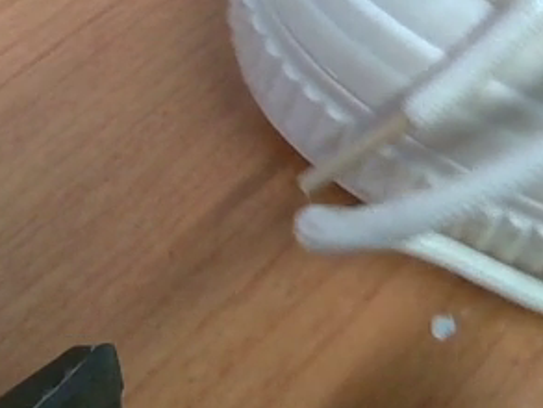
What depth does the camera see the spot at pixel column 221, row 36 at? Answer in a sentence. From the viewpoint of this photo, the spot at pixel column 221, row 36 is 6.5 in away.
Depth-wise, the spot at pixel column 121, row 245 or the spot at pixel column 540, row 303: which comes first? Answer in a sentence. In the depth comparison of the spot at pixel column 121, row 245 and the spot at pixel column 540, row 303, the closer one is the spot at pixel column 540, row 303.
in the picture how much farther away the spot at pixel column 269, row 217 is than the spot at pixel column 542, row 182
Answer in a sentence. Seen from the camera, the spot at pixel column 269, row 217 lies further off than the spot at pixel column 542, row 182 by about 1.6 in.
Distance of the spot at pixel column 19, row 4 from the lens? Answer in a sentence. The spot at pixel column 19, row 4 sits 6.9 in from the camera.
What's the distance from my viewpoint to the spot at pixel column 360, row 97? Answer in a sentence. Along the camera's viewing axis, the spot at pixel column 360, row 97 is 4.4 in out.
